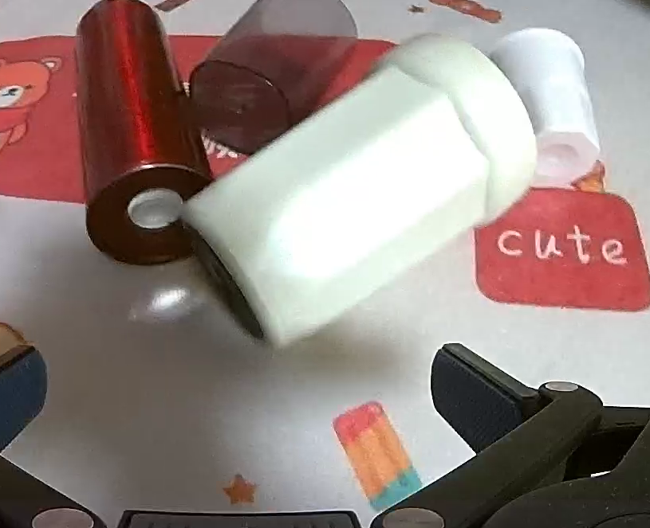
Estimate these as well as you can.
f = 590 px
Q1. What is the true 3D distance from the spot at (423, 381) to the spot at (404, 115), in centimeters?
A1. 10.3 centimeters

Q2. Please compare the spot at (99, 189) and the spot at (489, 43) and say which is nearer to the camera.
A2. the spot at (99, 189)

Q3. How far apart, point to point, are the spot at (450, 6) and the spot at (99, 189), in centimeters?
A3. 31.1 centimeters

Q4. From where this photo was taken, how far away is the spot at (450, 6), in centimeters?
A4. 41.6 centimeters

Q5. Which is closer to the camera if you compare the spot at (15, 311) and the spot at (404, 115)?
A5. the spot at (404, 115)

